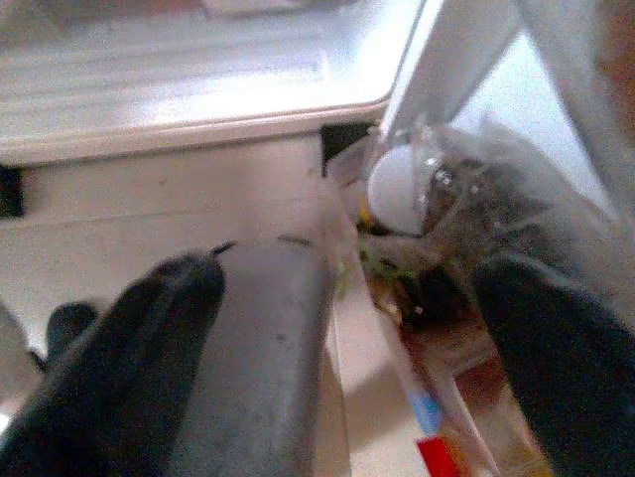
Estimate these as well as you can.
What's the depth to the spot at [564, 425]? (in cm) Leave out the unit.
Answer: 7.1
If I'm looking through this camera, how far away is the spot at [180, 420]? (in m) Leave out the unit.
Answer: 0.080
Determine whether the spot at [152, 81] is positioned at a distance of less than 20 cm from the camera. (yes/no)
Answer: No.
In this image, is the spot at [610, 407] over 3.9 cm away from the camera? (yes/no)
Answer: Yes.
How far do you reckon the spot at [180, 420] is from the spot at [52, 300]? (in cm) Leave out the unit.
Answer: 54.1
